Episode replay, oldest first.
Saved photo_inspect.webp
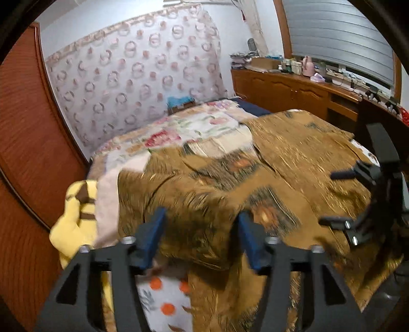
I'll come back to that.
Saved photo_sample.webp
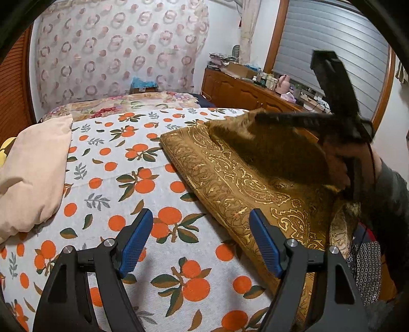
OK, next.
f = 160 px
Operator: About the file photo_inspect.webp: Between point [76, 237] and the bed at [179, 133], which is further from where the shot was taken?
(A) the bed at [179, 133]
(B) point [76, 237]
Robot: A
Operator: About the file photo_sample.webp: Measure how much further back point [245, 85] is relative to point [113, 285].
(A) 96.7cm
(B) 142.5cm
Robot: B
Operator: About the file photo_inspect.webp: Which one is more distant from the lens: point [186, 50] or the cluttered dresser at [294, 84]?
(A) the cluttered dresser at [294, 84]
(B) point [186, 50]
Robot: B
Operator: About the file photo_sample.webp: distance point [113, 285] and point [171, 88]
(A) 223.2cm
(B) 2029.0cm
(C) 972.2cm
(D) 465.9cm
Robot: A
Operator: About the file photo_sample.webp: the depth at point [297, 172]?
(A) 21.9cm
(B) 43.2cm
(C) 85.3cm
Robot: A
